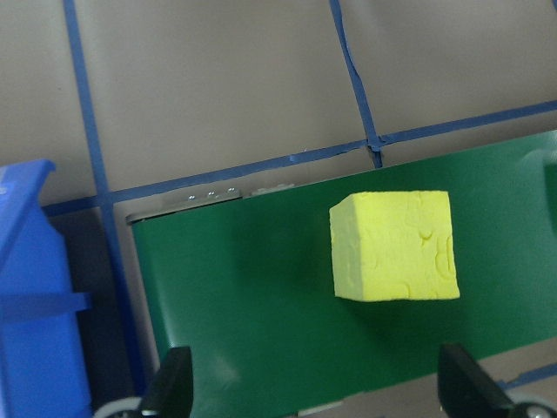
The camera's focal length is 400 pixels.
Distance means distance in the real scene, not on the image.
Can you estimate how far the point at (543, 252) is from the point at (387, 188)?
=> 12.4 centimetres
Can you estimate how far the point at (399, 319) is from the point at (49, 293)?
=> 24.5 centimetres
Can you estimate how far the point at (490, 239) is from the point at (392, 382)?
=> 12.5 centimetres
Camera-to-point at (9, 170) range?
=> 27.9 centimetres
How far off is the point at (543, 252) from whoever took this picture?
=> 29.5 centimetres
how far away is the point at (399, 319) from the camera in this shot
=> 27.9 centimetres
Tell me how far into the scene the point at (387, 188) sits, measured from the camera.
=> 29.4 centimetres
